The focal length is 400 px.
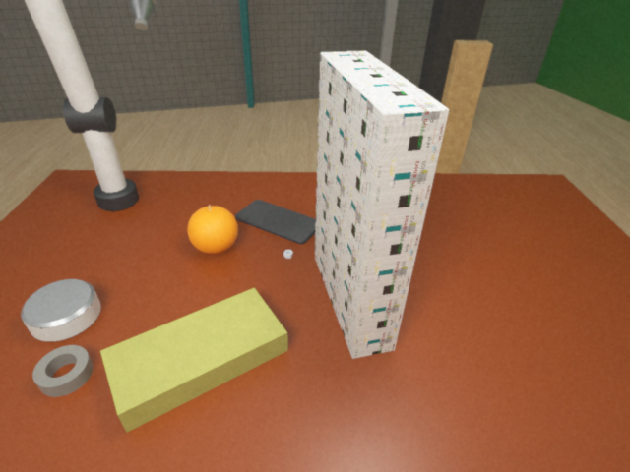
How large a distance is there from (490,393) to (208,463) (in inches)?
12.53

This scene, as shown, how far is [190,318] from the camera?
0.496 meters

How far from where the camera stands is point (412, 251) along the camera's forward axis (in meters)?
0.407

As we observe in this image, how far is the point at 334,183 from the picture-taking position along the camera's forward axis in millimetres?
475

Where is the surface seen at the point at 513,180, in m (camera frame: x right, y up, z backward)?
(0.431, 0.121, -0.870)

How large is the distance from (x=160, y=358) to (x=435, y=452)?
31.0 cm

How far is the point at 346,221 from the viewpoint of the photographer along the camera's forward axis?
44.3 centimetres

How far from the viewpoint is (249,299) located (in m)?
0.523

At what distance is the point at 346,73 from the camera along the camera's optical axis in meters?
0.396

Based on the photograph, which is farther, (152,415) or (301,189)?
(301,189)

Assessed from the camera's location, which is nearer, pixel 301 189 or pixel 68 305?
pixel 68 305

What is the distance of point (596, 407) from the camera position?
451mm

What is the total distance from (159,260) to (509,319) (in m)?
0.527

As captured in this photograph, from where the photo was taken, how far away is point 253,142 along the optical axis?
8.137 feet

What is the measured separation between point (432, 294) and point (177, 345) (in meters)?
0.357

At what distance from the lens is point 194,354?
0.454m

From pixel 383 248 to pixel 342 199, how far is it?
8.6 centimetres

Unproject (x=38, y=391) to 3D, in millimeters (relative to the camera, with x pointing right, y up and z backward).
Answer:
(-312, -176, -452)

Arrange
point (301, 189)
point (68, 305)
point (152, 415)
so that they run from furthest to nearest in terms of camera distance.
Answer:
point (301, 189) → point (68, 305) → point (152, 415)

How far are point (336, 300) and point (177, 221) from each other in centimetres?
34.8

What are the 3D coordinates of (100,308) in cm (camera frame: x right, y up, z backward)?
(-29.3, -9.9, -54.8)

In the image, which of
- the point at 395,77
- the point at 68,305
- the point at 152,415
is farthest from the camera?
the point at 68,305
